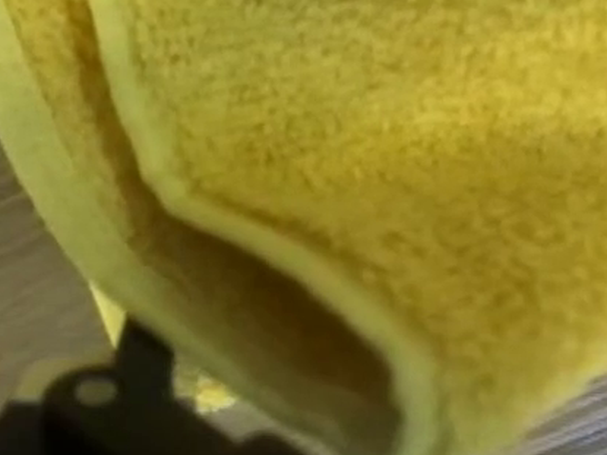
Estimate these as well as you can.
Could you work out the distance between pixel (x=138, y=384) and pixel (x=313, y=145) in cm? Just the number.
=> 5.7
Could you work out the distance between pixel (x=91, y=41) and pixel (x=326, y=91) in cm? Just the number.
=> 3.6
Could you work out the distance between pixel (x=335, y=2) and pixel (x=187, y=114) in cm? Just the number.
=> 2.7
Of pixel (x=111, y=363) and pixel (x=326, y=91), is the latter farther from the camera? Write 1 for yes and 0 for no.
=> 1
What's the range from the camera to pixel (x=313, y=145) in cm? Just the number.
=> 16.3
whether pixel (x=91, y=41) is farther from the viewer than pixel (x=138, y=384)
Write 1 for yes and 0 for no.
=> 1
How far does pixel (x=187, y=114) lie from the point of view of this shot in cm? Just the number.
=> 15.8
